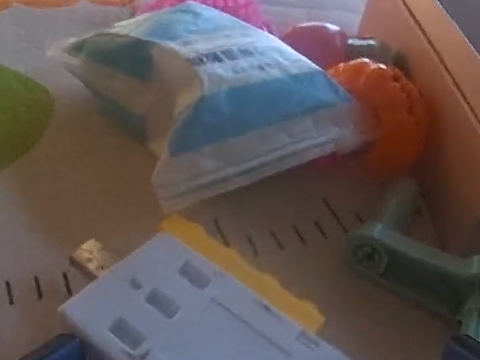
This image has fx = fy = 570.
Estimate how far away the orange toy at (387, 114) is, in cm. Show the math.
True span ≈ 5.3 cm
Edge pixels: (365, 58), (409, 169)
Apparent span = √((409 − 365)² + (169 − 58)²) = 119 px
Distance from the camera = focal length × true span ÷ apparent span = 570 × 5.3 ÷ 119 = 25.4 cm
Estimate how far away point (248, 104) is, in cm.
20.3
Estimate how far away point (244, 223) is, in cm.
21.7
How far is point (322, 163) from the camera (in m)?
0.249
